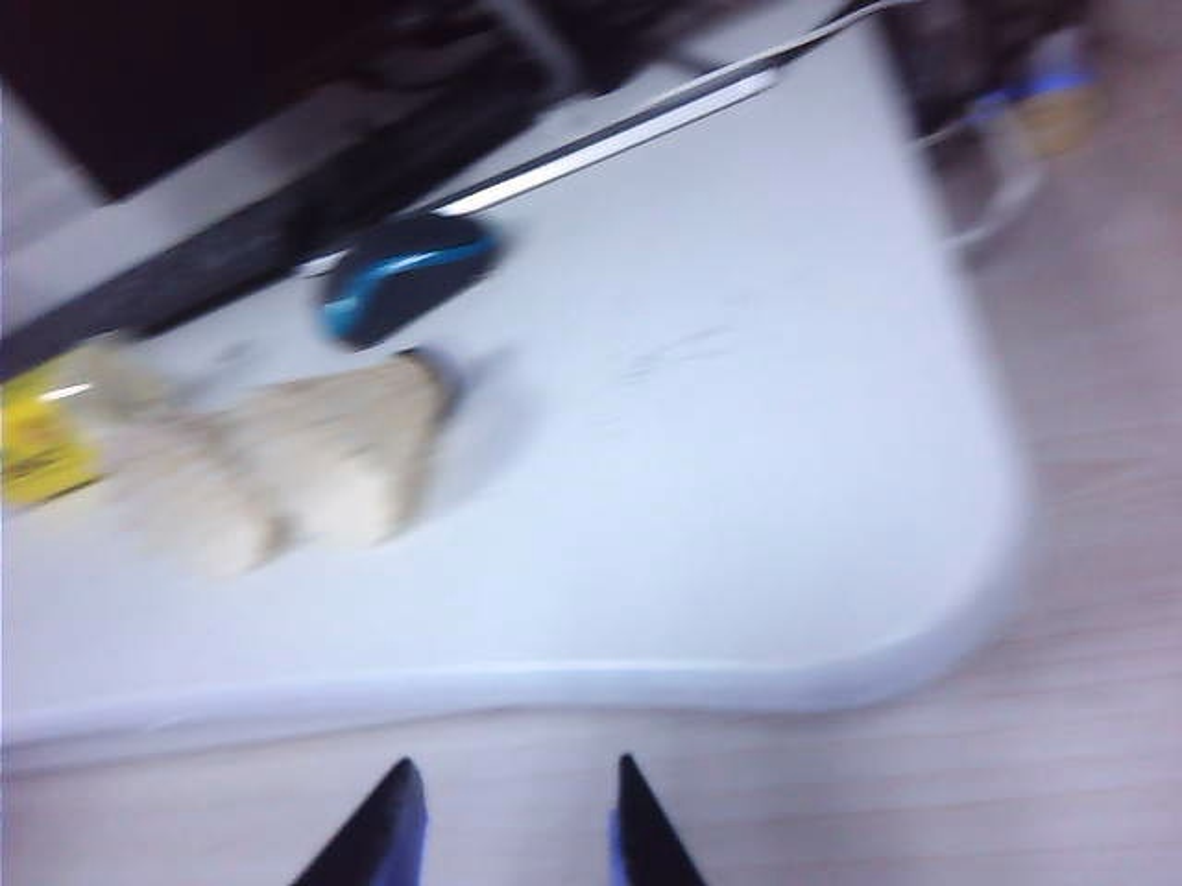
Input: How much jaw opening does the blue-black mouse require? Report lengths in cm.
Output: 4.8
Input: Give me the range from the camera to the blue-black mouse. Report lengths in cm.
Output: 38.3
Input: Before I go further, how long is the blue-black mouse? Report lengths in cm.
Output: 8.5
